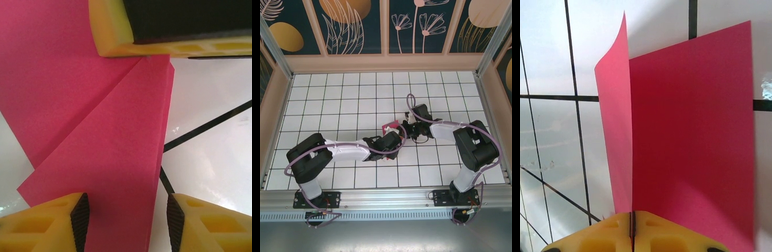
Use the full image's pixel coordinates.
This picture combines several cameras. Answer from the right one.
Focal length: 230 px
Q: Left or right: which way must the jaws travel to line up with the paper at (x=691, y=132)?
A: Right, as far as I can tell.
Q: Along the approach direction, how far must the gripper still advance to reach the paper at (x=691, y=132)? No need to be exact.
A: Approx. 3 cm.
